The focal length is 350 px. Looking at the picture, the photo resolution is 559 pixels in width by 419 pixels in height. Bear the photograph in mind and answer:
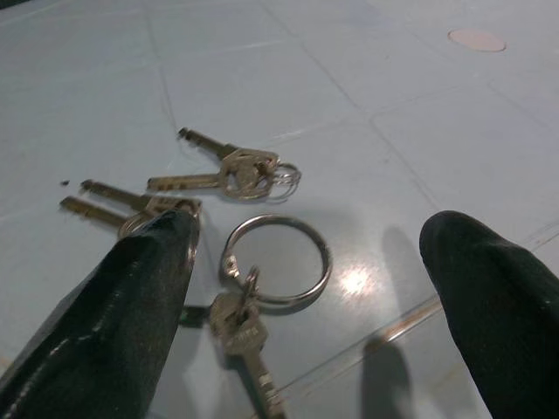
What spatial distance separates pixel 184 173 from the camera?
0.15 m

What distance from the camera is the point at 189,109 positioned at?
190 millimetres

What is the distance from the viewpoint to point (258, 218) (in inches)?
5.43

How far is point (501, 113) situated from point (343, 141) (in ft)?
0.35

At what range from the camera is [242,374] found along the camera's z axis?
0.336 ft

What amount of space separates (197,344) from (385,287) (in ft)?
0.22

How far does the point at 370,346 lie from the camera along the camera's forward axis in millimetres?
109

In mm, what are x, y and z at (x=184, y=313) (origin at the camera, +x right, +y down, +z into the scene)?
(-29, 34, 113)

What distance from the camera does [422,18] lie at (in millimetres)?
315

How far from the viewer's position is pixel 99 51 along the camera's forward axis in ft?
0.77

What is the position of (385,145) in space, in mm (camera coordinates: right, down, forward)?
(54, -31, 179)

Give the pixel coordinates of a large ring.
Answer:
[278,260]

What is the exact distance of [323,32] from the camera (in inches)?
10.95

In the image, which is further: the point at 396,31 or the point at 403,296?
the point at 396,31

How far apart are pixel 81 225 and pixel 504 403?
136mm

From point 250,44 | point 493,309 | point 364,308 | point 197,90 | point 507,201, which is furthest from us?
point 250,44

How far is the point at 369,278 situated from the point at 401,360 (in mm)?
29
